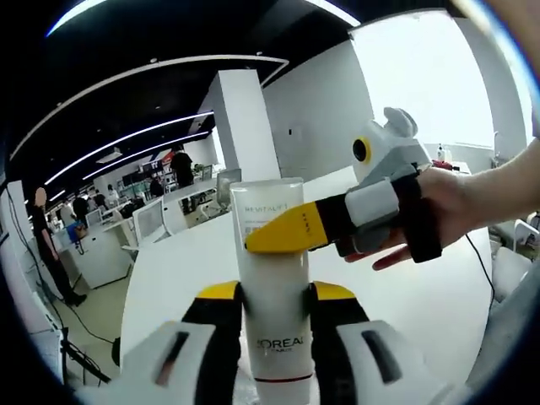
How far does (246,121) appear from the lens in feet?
8.805

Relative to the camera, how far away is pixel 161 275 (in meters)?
0.514

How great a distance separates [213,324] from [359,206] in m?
0.100

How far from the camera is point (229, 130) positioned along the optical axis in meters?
2.636

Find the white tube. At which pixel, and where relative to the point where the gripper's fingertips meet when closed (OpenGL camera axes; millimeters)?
(271, 278), offset (1, 6, 25)

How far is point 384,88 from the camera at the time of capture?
167.3 cm

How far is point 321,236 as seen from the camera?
0.099 metres

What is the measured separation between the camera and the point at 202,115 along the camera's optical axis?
4.533m

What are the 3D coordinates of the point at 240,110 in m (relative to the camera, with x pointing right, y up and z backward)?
(-0.525, 1.491, -2.593)

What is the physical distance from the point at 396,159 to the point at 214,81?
10.991 feet

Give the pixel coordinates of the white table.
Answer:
(438, 305)

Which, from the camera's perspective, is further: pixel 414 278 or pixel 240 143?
pixel 240 143

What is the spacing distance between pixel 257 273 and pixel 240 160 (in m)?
2.808

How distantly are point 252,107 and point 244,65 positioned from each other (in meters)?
1.101

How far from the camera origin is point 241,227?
10.3 centimetres

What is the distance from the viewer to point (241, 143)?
2716 millimetres

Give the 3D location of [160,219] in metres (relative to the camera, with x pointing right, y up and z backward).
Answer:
(-1.153, -0.175, -1.561)

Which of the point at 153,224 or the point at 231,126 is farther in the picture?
the point at 231,126

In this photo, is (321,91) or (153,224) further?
(321,91)
